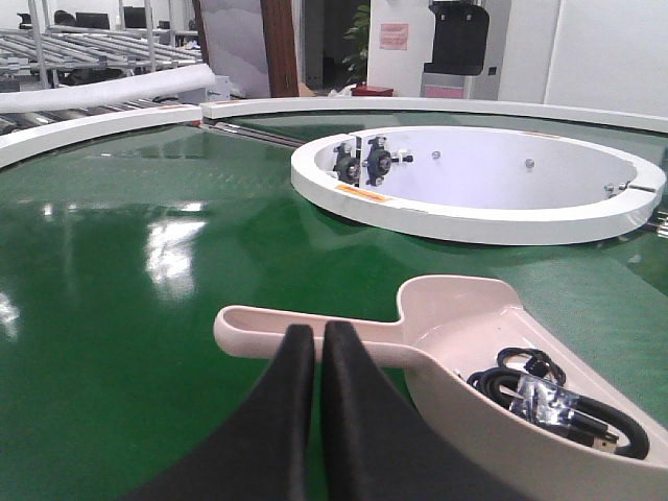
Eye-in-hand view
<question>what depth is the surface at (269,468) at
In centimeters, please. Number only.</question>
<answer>7.1</answer>
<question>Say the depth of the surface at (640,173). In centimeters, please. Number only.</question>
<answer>80.4</answer>
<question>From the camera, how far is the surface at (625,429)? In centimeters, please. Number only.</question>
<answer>30.7</answer>
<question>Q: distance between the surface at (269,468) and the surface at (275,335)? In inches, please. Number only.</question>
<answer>8.1</answer>
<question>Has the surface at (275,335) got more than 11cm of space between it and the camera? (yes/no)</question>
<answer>yes</answer>
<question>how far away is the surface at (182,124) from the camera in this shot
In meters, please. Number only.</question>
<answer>1.328</answer>
